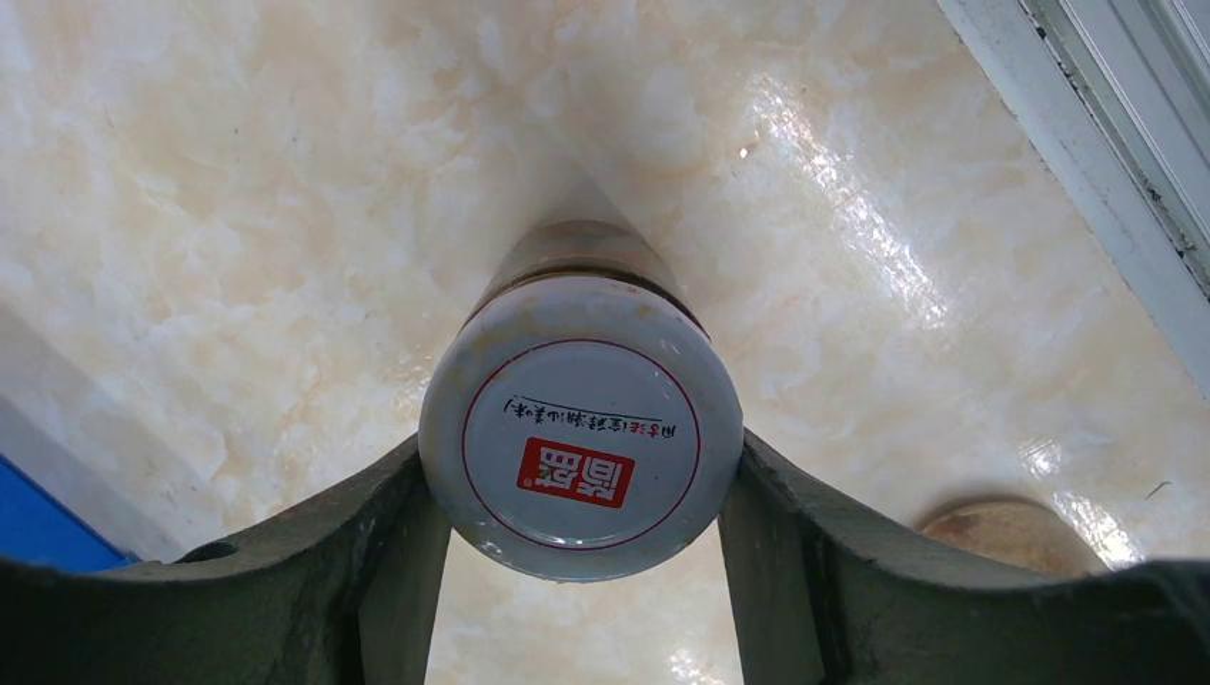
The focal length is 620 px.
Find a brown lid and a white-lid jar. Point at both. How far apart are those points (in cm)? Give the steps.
Brown lid: pixel (1013, 535), depth ≈ 21.2 cm
White-lid jar: pixel (582, 450), depth ≈ 11.3 cm
Gap across the image ≈ 15.3 cm
Depth gap = 21.2 - 11.3 = 9.9 cm
Straight-line distance = √(gap across the image² + depth gap²) = √(15.3² + 9.9²) = 18.2 cm
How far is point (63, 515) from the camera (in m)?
0.267
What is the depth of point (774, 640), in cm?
9.9
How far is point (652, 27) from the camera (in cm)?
17.8
